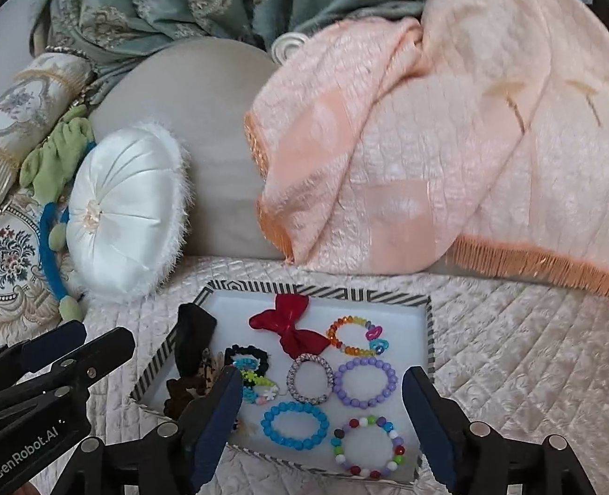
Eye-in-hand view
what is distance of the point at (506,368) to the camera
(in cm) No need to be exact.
Maybe 25 cm.
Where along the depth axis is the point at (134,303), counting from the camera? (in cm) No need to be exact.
The point at (134,303) sits about 50 cm away.
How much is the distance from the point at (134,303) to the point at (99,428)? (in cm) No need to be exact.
~28 cm
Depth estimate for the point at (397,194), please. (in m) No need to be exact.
Estimated at 0.39 m.
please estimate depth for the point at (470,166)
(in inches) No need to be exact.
Roughly 13 in.
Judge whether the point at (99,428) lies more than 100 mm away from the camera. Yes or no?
Yes.
